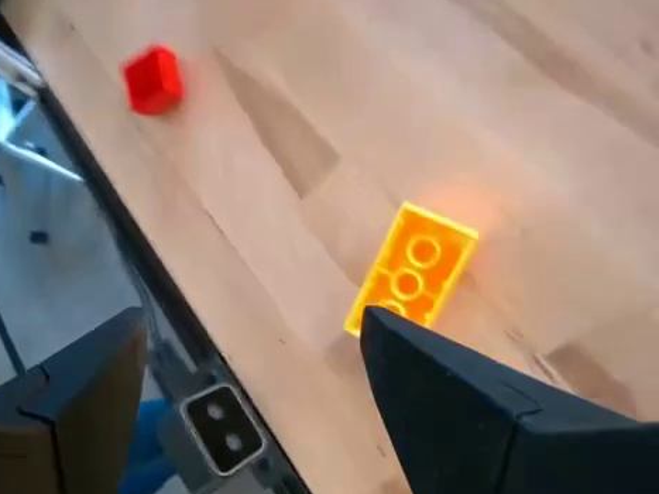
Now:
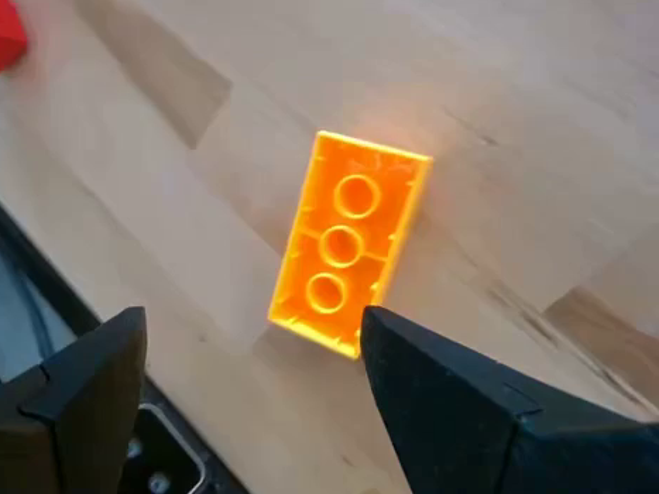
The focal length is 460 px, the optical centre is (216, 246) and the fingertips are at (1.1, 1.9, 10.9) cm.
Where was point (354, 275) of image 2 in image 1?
[413, 306]
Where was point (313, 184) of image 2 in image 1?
[393, 238]
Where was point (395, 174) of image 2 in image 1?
[453, 241]
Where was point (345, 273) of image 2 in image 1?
[406, 303]
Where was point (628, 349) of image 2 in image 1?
[605, 390]
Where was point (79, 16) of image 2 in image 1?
[229, 88]
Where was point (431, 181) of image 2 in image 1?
[476, 251]
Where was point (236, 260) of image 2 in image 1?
[319, 284]
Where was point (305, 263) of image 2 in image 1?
[378, 292]
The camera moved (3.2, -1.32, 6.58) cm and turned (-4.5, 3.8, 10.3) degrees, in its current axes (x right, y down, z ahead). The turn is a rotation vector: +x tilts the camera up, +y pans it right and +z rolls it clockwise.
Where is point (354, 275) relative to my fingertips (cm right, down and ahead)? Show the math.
In image 1: (413, 306)
Lens distortion: small
With the camera's turn undone = (413, 306) rotated by (4.5, -3.8, -10.3) degrees = (381, 236)
Shift in y = 236 - 275 = -39 px
Pixels from centre = 236 - 246 = -10 px
Depth = (focal length × move down - pixels from centre × move ahead) / shift = (460 × (-1.32) - (-10) × 6.58) / (-39) = (-607.2 - (-65.8)) / (-39) = -541.4 / (-39) = 13.9 cm
Right of the camera = (x - centre x) × depth / focal length = (354 - 216) × 13.9 / 460 = 4.2 cm
Down from the camera = (y - centre y) × depth / focal length = (275 - 246) × 13.9 / 460 = 0.9 cm
Offset = (right, down, depth) - fingertips = (4.2, 0.9, 13.9) - (1.1, 1.9, 10.9) = (3.1, -1.0, 3.0) cm
Between the fingers? no
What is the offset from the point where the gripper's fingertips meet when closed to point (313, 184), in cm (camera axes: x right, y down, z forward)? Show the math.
In image 1: (393, 238)
Lens distortion: small
With the camera's turn undone = (393, 238) rotated by (4.5, -3.8, -10.3) degrees = (353, 174)
Shift in x = 353 - 313 = 40 px
Pixels from centre = 353 - 216 = 137 px
Depth = (focal length × move right - pixels from centre × move ahead) / shift = (460 × 3.2 - 137 × 6.58) / 40 = (1472 - 901.46) / 40 = 570.54 / 40 = 14.3 cm
Right of the camera = (x - centre x) × depth / focal length = (313 - 216) × 14.3 / 460 = 3.0 cm
Down from the camera = (y - centre y) × depth / focal length = (184 - 246) × 14.3 / 460 = -1.9 cm
Offset = (right, down, depth) - fingertips = (3.0, -1.9, 14.3) - (1.1, 1.9, 10.9) = (1.9, -3.8, 3.4) cm
Between the fingers? no
